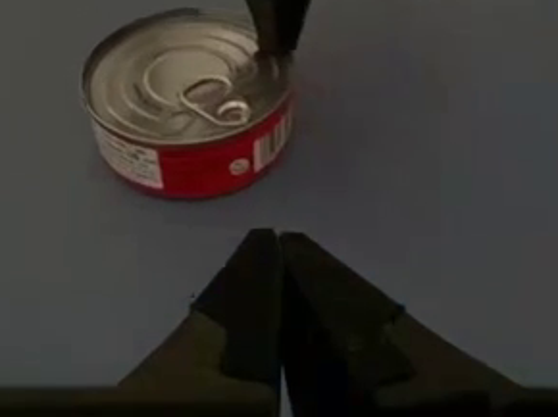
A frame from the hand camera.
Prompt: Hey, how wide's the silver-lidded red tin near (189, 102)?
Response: Roughly 0.077 m.

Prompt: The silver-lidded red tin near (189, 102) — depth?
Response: The silver-lidded red tin near (189, 102) sits about 0.236 m away.

